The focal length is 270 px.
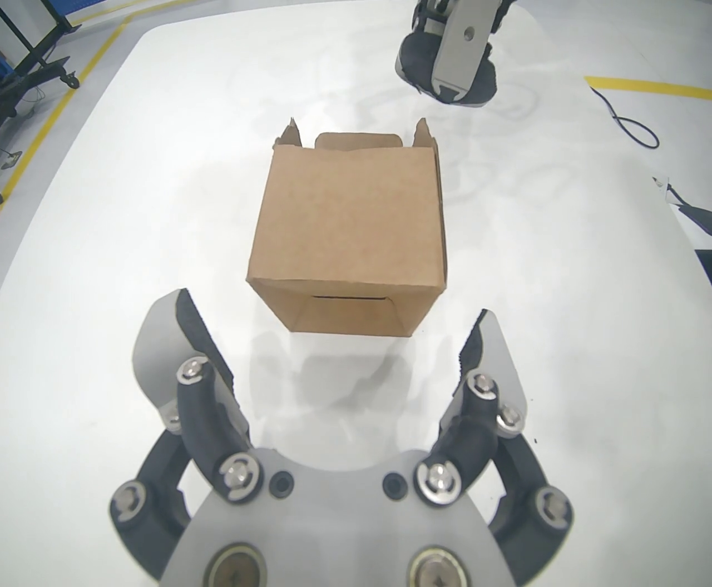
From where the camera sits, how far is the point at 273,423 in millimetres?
155

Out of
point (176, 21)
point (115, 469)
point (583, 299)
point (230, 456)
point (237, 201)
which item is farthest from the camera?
point (176, 21)

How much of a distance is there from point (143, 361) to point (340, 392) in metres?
0.110

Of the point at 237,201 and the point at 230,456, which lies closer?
the point at 230,456

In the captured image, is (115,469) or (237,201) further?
(237,201)

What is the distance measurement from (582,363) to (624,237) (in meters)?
0.120

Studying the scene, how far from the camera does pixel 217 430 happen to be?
0.067 meters

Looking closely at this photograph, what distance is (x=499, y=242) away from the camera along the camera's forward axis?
0.645 feet

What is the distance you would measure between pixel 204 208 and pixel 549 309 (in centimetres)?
27.7

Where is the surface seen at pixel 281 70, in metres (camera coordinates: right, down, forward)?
(-0.069, -0.268, 0.301)

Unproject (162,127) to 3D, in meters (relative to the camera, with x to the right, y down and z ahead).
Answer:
(-0.193, -0.187, 0.277)

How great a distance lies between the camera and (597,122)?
249mm

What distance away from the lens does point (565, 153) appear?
0.231 m

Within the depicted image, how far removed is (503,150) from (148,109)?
387mm

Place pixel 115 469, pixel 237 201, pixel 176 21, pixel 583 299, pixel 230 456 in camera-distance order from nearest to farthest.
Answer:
pixel 230 456, pixel 115 469, pixel 583 299, pixel 237 201, pixel 176 21

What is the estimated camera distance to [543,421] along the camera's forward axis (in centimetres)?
14.7

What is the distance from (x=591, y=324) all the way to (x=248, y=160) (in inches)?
11.92

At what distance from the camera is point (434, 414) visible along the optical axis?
153mm

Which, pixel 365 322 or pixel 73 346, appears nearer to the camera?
pixel 365 322

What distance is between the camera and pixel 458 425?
7.1cm

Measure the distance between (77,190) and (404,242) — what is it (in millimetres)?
332

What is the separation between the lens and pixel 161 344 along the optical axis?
0.078 m

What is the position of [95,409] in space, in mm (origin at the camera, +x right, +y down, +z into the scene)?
(-160, 73, 164)
